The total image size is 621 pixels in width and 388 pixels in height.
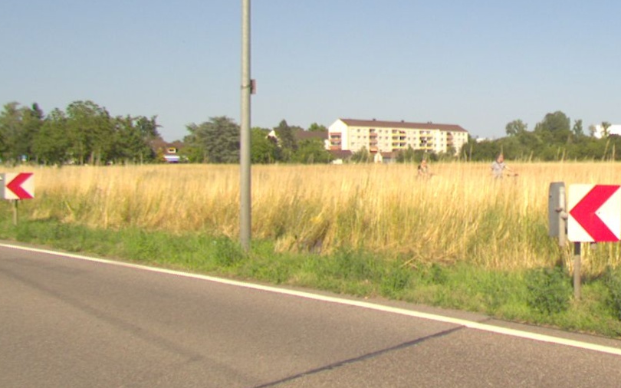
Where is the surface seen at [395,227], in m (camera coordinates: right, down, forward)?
(1.15, 0.44, 10.31)

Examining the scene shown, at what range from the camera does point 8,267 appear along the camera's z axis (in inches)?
456

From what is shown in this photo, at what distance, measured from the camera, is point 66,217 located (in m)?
17.6

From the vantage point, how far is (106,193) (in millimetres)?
17053

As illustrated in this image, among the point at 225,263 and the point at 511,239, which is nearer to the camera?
the point at 511,239

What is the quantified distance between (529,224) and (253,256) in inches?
150

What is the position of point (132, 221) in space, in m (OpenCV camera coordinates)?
(-3.25, 0.48, 15.49)

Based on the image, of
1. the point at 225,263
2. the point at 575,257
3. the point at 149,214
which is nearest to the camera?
the point at 575,257

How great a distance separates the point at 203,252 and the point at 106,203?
5.74m

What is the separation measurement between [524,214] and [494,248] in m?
0.59

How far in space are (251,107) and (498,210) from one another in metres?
3.74

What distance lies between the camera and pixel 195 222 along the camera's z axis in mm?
14177

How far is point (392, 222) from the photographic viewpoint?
10.5 metres

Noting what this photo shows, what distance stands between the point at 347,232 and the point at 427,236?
3.80 feet

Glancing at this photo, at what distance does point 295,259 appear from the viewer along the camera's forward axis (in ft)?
34.5

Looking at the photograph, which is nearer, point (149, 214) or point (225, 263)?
point (225, 263)

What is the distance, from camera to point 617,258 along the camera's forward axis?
7784 mm

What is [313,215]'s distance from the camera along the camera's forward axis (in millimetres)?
12477

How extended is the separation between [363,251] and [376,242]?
1.77 m

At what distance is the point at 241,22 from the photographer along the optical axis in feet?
35.5

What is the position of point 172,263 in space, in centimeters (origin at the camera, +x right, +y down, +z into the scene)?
(-176, 88, 1086)

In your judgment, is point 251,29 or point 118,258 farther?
point 118,258

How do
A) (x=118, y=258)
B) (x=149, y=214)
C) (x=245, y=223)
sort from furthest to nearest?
(x=149, y=214) → (x=245, y=223) → (x=118, y=258)
